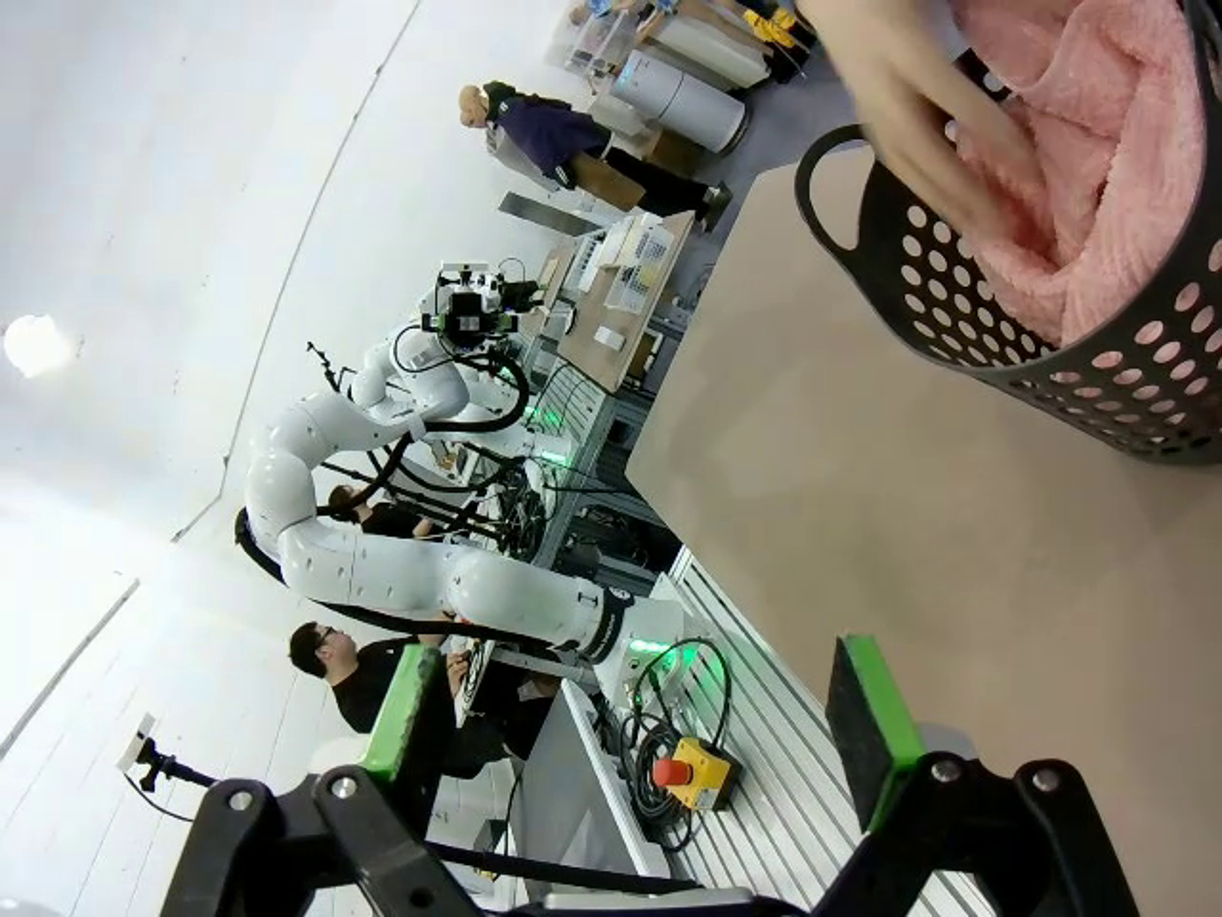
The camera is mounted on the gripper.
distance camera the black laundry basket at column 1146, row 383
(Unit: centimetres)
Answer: 24.0 centimeters.
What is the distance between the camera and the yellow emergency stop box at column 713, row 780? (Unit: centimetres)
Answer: 83.6 centimeters.
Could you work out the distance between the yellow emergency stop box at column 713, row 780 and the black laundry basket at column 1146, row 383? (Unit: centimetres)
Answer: 75.0 centimeters.
